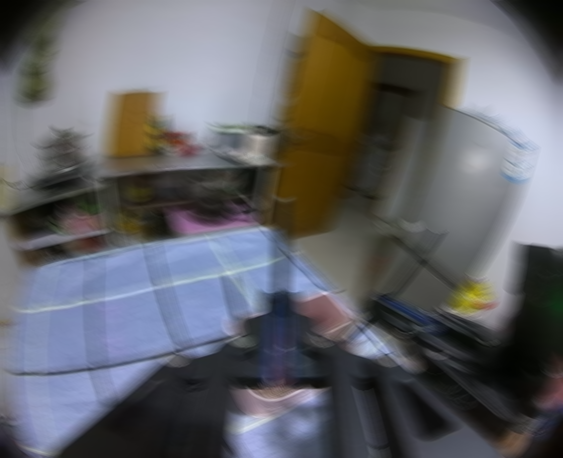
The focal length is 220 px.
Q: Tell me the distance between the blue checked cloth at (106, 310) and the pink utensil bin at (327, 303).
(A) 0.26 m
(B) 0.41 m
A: (B) 0.41 m
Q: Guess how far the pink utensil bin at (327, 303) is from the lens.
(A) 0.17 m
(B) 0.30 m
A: (B) 0.30 m
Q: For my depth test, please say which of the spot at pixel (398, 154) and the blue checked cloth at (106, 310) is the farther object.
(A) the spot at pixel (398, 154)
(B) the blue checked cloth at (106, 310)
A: (A) the spot at pixel (398, 154)
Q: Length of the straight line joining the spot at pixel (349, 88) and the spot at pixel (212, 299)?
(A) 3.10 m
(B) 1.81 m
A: (B) 1.81 m
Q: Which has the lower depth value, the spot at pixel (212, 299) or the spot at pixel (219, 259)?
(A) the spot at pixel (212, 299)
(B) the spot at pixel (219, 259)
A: (A) the spot at pixel (212, 299)
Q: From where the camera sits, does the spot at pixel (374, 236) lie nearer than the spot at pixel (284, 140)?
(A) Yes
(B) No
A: (B) No
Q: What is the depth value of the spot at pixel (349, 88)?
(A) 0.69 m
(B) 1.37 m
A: (B) 1.37 m
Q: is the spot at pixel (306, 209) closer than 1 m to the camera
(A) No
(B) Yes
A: (A) No
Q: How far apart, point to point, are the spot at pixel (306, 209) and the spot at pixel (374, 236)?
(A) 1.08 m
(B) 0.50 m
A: (A) 1.08 m
